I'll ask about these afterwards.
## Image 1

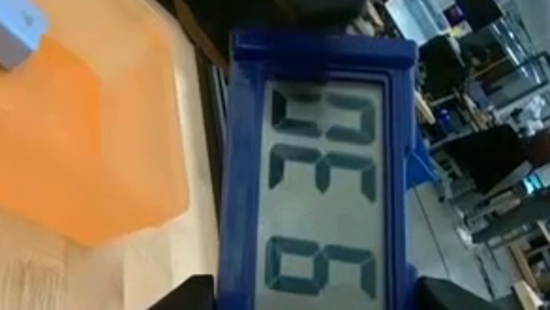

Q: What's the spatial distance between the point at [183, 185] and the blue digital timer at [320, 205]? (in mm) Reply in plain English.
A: The estimated distance from the blue digital timer at [320, 205] to the point at [183, 185] is 274 mm.
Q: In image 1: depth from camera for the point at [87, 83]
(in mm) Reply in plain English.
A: Along the camera's viewing axis, the point at [87, 83] is 457 mm out.
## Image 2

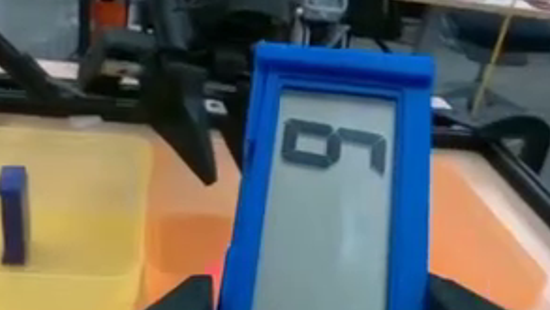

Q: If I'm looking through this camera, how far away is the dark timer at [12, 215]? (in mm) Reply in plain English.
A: The dark timer at [12, 215] lies at roughly 400 mm from the camera.
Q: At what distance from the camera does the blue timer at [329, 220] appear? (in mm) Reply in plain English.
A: Seen from the camera, the blue timer at [329, 220] lies at a depth of 103 mm.
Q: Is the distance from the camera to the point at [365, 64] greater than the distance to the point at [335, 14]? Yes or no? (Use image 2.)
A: No.
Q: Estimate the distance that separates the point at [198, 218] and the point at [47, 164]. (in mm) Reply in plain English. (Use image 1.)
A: The estimated distance from the point at [47, 164] to the point at [198, 218] is 208 mm.
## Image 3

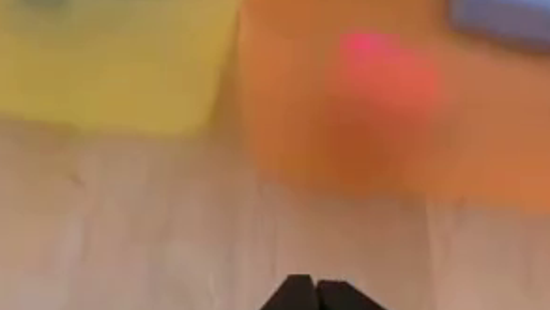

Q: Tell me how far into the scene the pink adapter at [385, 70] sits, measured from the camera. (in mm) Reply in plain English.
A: The distance from the camera to the pink adapter at [385, 70] is 204 mm.
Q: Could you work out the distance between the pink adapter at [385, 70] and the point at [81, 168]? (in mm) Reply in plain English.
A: The straight-line distance between the pink adapter at [385, 70] and the point at [81, 168] is 113 mm.
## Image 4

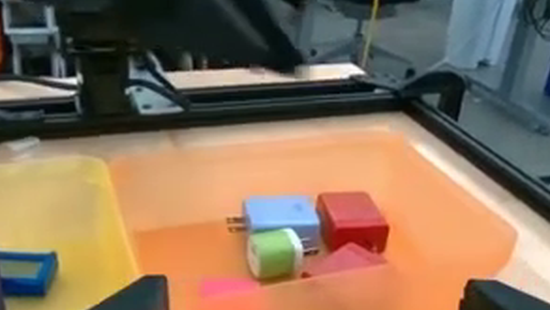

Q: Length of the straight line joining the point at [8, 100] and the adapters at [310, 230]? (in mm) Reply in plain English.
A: distance from the point at [8, 100] to the adapters at [310, 230] is roughly 401 mm
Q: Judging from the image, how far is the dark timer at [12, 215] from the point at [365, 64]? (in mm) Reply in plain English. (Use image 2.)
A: Between the dark timer at [12, 215] and the point at [365, 64], the distance is 350 mm.
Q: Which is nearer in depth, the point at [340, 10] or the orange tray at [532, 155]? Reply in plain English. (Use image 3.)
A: Between the orange tray at [532, 155] and the point at [340, 10], the nearer to the camera turns out to be the orange tray at [532, 155].
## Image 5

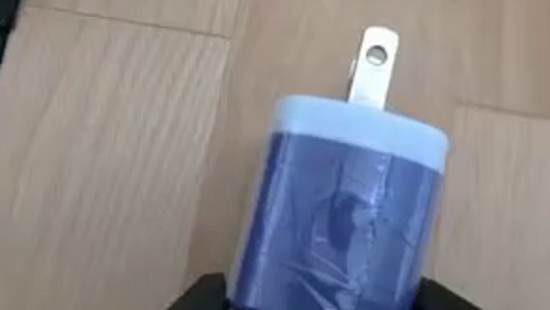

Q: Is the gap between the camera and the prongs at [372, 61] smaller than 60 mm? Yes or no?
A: No.
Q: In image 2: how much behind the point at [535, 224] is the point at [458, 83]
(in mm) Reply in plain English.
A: From the camera, the point at [458, 83] is more distant than the point at [535, 224] by 2820 mm.
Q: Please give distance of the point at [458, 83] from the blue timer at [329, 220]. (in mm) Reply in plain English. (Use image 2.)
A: distance from the point at [458, 83] to the blue timer at [329, 220] is roughly 3475 mm
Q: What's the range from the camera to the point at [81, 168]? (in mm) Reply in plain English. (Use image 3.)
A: The estimated depth of the point at [81, 168] from the camera is 221 mm.
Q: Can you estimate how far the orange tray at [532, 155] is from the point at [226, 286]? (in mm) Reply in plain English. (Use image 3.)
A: Going straight from the point at [226, 286] to the orange tray at [532, 155] covers 121 mm.
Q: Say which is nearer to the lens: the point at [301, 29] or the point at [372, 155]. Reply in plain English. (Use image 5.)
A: Of the point at [301, 29] and the point at [372, 155], the one in front from the camera's view is the point at [372, 155].
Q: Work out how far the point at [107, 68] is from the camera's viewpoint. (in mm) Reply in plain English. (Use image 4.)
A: The point at [107, 68] is at a depth of 642 mm.
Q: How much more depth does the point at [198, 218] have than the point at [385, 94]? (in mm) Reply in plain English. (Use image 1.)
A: Along the viewing axis, the point at [198, 218] lies beyond the point at [385, 94] by 392 mm.
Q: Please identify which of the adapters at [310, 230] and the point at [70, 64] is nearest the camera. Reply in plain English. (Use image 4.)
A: Of the adapters at [310, 230] and the point at [70, 64], the one in front from the camera's view is the adapters at [310, 230].
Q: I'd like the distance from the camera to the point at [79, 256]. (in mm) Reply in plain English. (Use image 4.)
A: The picture puts the point at [79, 256] at a depth of 459 mm.
